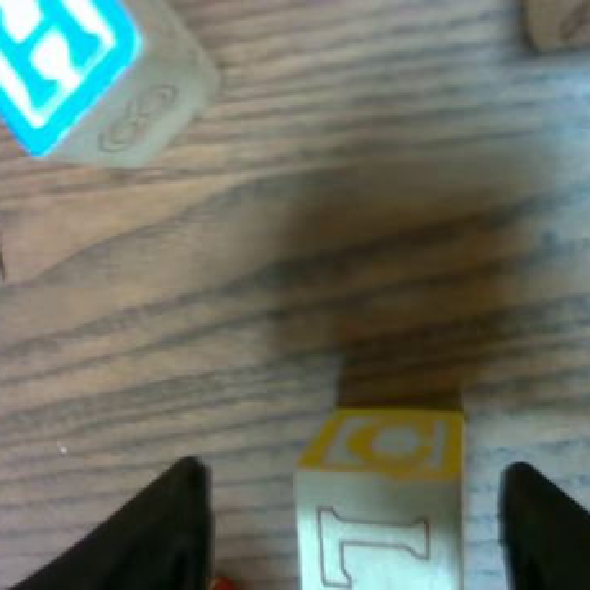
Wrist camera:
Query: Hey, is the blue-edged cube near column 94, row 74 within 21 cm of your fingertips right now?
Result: yes
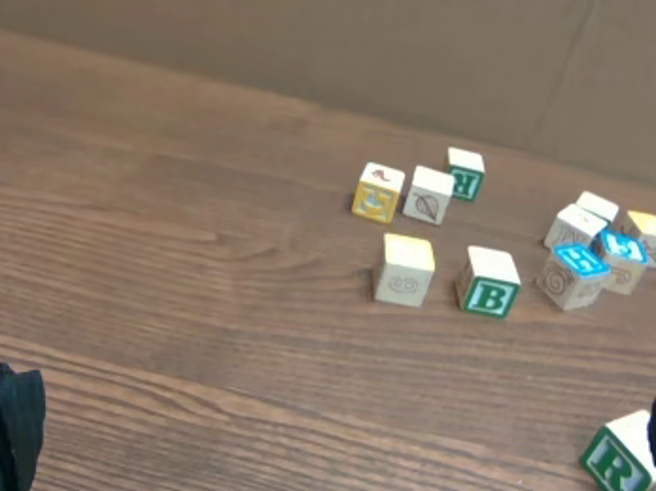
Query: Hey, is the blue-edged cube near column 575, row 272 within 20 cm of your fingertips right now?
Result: no
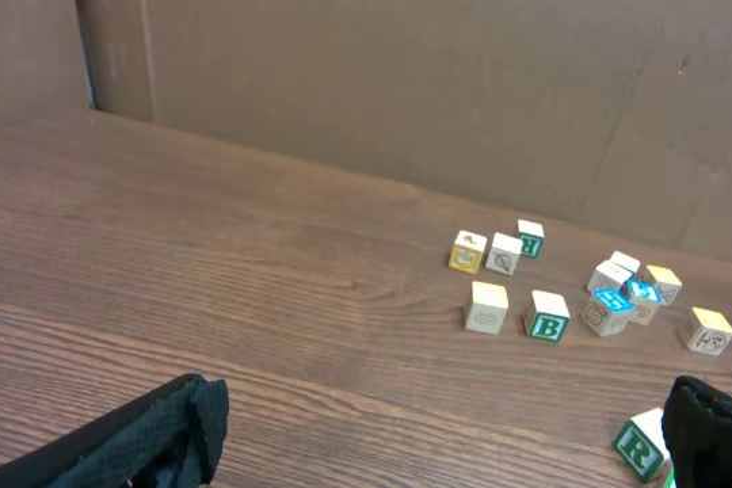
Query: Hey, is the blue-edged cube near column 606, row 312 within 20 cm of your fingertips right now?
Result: no
